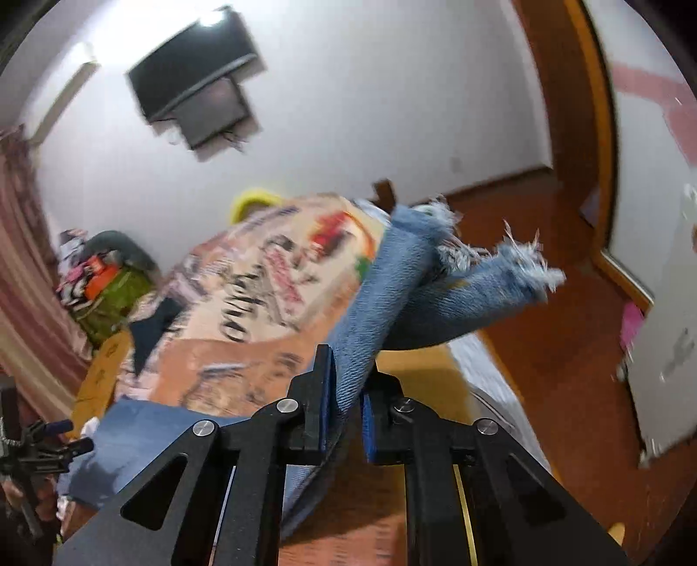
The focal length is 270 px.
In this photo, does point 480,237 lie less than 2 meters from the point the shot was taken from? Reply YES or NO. YES
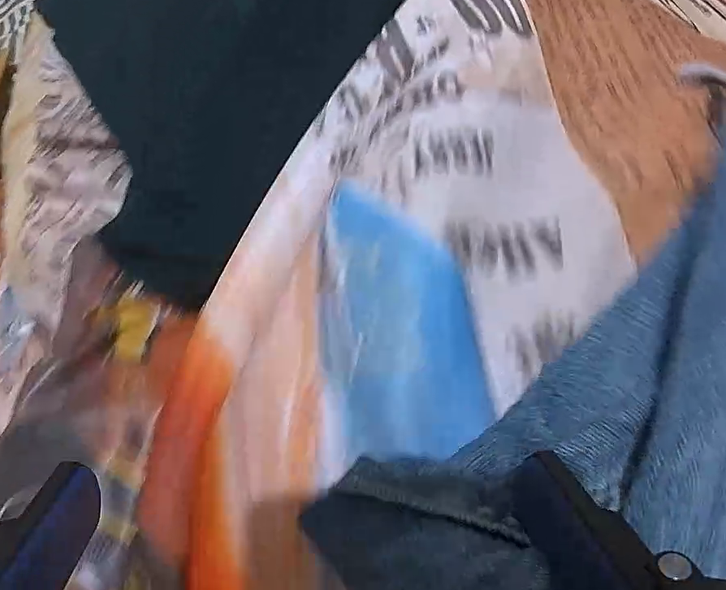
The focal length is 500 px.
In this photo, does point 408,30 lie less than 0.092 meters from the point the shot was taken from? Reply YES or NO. NO
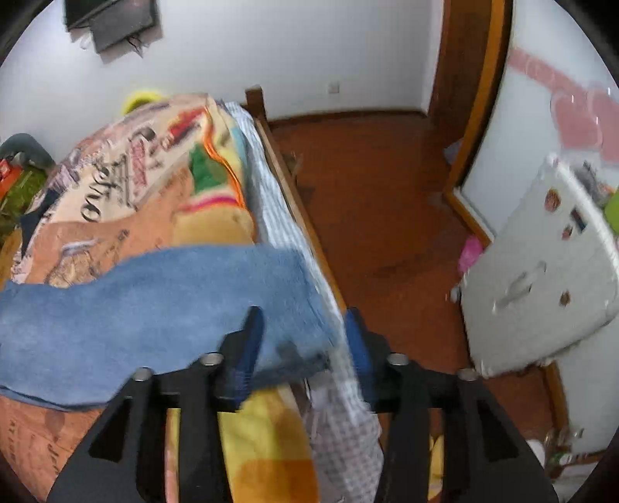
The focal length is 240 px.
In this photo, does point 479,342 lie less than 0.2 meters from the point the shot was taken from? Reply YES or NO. NO
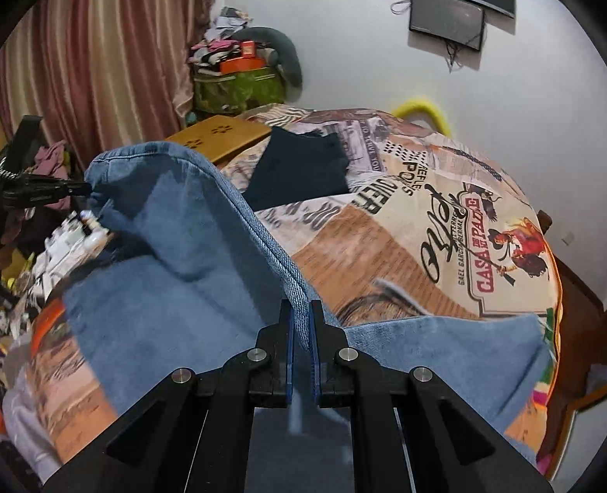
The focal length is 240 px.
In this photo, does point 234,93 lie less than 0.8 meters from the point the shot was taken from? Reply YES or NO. NO
